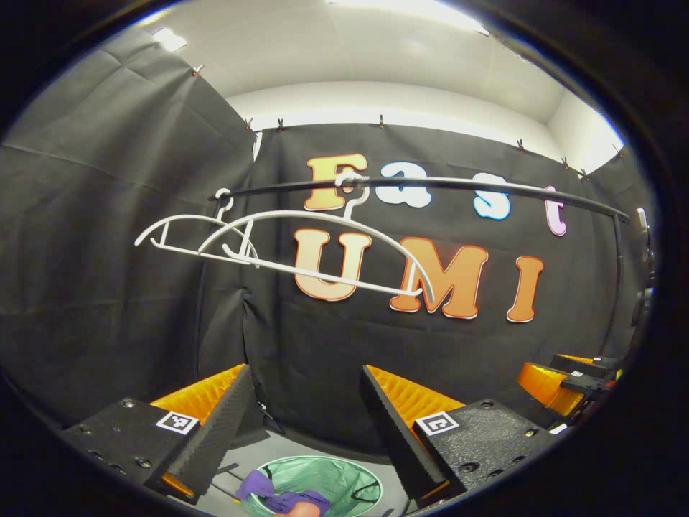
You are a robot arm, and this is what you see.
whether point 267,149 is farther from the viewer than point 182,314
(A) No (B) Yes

(B) Yes

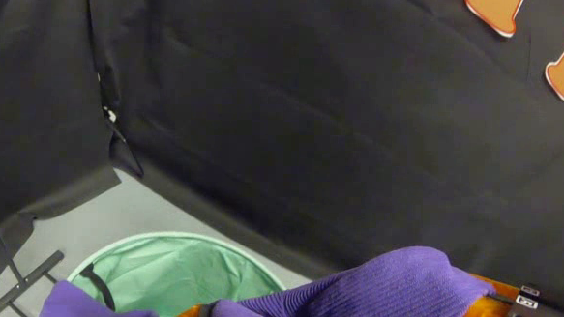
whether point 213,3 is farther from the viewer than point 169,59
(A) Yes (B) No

(B) No

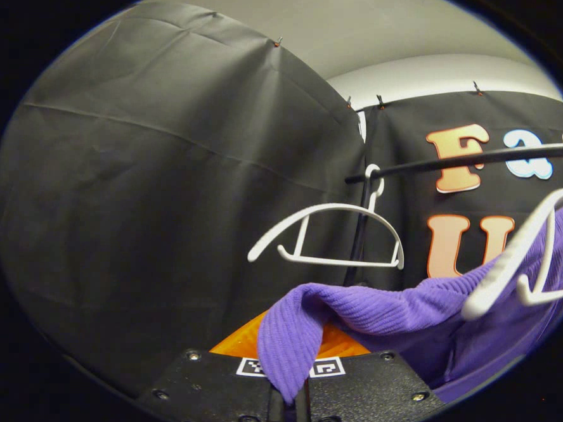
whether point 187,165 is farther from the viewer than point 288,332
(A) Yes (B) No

(A) Yes

